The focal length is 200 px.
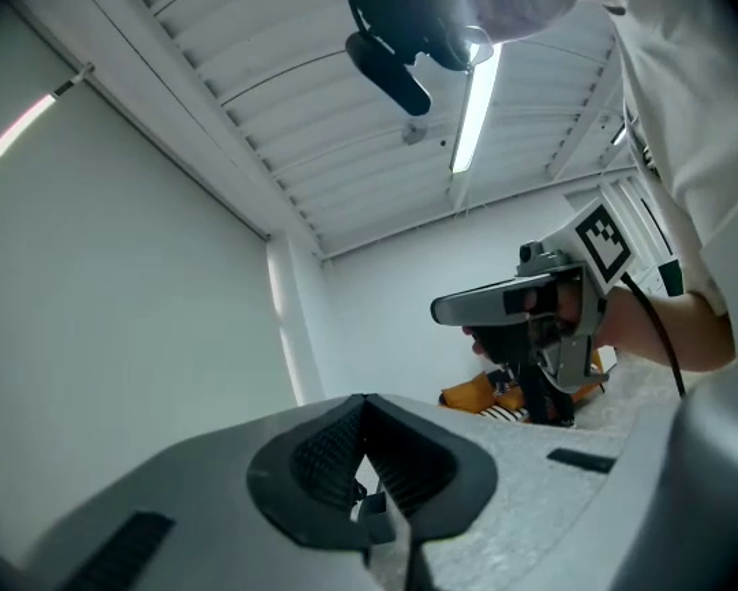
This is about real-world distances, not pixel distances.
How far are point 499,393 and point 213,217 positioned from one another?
316.2 centimetres

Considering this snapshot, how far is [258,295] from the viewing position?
4.873 feet

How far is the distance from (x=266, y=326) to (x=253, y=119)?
1.616 meters

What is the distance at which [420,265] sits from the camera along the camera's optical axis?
2.863m

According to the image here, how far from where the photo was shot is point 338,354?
7.302ft

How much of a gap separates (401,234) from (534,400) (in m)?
2.666

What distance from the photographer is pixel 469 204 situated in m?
2.908

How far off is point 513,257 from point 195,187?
3772mm

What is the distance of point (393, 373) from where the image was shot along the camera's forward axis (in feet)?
8.134

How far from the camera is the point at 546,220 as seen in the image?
112.29 inches

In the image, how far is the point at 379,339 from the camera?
2.627 m

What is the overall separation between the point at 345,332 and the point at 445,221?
2253mm

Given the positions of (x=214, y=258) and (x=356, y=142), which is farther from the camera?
(x=356, y=142)

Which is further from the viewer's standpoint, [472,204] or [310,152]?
[472,204]

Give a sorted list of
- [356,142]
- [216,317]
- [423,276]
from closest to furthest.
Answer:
[216,317] → [356,142] → [423,276]

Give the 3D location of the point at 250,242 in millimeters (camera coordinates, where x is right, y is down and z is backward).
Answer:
(-1035, -467, -1608)

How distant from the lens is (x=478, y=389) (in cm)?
214.6

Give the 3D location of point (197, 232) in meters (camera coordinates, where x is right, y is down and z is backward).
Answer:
(-1.042, -0.382, -0.992)

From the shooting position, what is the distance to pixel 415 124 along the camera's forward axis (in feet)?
4.131

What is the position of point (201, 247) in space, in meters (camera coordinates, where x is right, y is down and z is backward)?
(-1.006, -0.287, -1.004)

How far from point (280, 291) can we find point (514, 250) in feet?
10.737

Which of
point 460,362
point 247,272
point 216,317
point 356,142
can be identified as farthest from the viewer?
point 460,362
